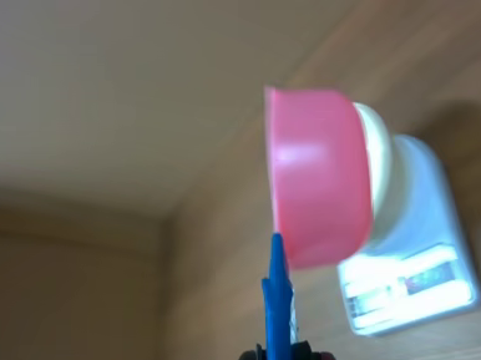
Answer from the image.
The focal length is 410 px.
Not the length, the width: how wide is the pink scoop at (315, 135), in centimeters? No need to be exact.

3 cm

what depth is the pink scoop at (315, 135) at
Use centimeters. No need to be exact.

14 cm

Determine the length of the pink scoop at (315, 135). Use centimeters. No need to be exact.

6 cm

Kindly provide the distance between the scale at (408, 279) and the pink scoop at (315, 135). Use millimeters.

319 mm

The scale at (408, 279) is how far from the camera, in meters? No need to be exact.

0.42 m

